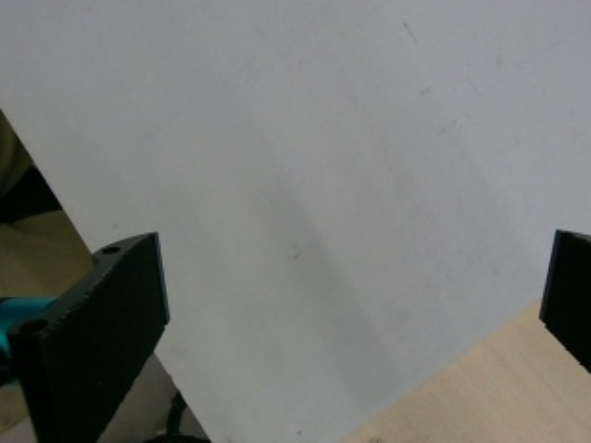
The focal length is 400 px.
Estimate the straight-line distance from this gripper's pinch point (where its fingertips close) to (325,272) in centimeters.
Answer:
13.0

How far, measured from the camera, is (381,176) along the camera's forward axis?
0.803 ft

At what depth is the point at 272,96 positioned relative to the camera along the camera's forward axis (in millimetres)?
248

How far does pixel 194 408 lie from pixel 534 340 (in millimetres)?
219

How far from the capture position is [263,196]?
9.59 inches

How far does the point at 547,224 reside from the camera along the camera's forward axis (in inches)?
9.56

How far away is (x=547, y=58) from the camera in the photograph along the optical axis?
0.823ft

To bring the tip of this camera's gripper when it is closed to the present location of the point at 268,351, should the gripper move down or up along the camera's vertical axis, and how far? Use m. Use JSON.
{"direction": "down", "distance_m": 0.070}

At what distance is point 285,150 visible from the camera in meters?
0.246

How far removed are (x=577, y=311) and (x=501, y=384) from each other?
0.673 feet

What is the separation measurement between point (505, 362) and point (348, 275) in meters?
0.123

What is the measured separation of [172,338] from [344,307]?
102 millimetres

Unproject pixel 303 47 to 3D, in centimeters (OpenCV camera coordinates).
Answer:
(0.5, -10.9, 25.1)

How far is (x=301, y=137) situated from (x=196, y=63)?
0.263 ft

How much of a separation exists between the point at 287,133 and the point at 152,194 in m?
0.089

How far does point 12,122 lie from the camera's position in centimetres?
24.7

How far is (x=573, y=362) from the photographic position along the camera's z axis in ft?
0.843

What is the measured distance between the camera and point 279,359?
236 millimetres

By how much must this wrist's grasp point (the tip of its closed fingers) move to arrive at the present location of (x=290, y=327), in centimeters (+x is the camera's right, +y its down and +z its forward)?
(-1.5, 5.6, 12.5)

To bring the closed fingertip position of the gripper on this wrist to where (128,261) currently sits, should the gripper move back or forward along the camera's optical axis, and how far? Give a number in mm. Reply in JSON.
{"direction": "back", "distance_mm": 26}

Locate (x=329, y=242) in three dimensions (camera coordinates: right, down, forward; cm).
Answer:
(2.1, 1.3, 24.1)

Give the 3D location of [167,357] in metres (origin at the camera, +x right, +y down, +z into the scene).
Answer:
(-0.074, 0.079, 0.236)
